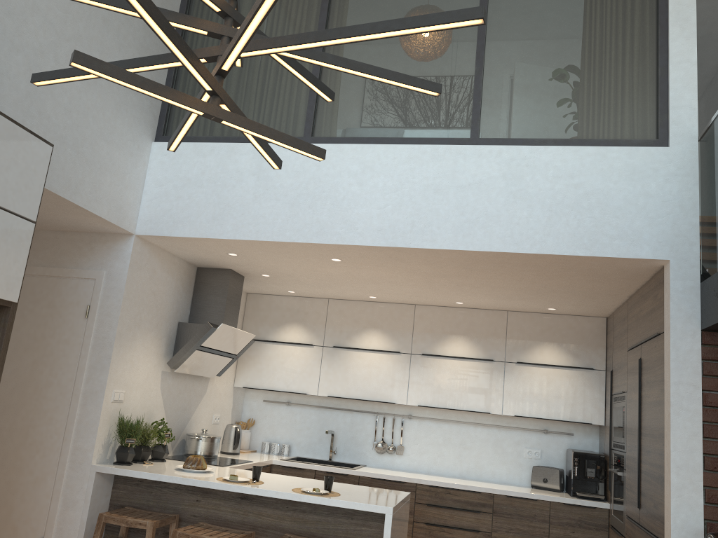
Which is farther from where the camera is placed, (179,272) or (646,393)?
(179,272)

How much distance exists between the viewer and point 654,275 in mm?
3920

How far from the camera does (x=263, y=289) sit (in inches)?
237

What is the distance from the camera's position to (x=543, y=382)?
554 centimetres

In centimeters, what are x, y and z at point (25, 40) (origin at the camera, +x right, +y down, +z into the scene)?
(-176, -121, 328)

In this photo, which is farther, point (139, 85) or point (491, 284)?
point (491, 284)

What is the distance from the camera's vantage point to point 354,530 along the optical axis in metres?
3.80

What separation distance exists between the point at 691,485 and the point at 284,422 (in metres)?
3.91

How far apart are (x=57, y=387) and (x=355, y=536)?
7.29ft

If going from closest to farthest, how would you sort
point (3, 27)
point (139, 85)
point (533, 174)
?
point (139, 85), point (3, 27), point (533, 174)

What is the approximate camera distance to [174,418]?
5.04m

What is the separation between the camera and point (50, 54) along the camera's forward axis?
3.47 meters

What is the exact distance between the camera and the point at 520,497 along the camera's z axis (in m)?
5.10

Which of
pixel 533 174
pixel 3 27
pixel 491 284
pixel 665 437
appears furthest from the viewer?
pixel 491 284

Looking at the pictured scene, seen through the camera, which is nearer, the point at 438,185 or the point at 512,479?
the point at 438,185

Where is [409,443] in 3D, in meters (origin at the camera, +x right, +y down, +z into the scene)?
(0.49, 1.68, 5.96)

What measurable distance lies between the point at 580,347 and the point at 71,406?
163 inches

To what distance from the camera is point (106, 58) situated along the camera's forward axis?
3.95m

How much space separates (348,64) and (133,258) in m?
3.27

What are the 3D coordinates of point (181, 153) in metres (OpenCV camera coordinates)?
(-1.26, -0.83, 4.43)

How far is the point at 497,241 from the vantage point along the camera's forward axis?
3809 mm

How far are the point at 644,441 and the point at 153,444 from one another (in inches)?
134

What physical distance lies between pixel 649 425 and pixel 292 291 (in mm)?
3305
